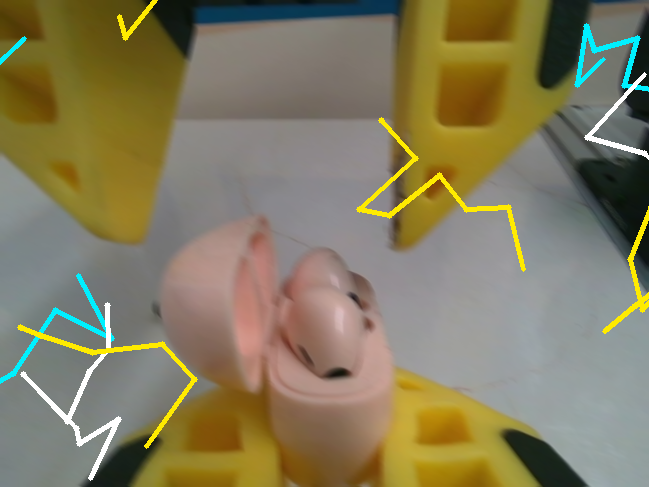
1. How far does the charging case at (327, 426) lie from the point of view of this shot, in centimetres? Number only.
5.7
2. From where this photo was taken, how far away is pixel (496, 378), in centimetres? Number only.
20.1
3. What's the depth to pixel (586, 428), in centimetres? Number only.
17.7
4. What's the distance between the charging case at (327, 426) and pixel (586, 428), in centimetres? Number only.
17.6
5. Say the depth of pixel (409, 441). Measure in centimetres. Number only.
6.1
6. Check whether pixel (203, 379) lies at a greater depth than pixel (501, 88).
yes
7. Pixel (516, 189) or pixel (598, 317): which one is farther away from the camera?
pixel (516, 189)
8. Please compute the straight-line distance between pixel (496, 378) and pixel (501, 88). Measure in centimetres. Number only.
17.6
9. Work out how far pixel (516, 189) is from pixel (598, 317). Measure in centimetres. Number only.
16.4
